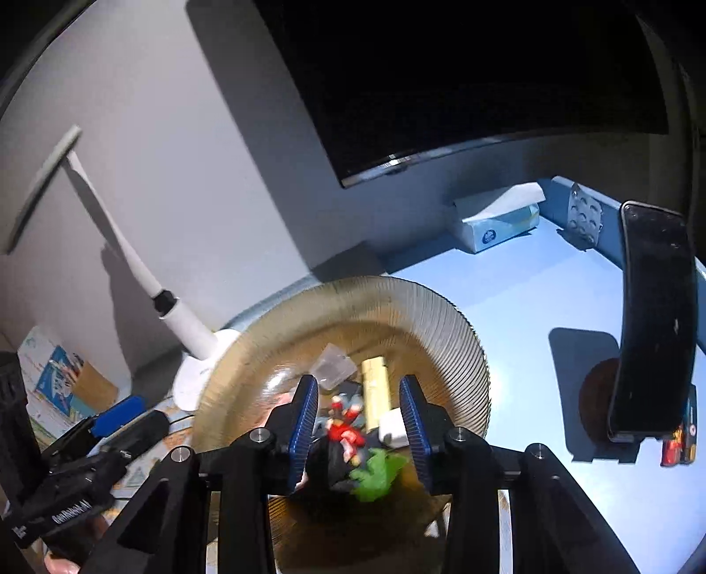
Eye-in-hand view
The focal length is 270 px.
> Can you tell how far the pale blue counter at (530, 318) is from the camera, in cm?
25.4 cm
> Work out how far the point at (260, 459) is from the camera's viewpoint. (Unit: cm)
6.5 cm
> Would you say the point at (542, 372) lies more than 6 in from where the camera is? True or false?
true
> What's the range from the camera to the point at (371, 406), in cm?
23.7 cm
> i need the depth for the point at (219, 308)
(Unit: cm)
42.7 cm
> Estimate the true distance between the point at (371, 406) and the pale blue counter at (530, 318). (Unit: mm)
194 mm
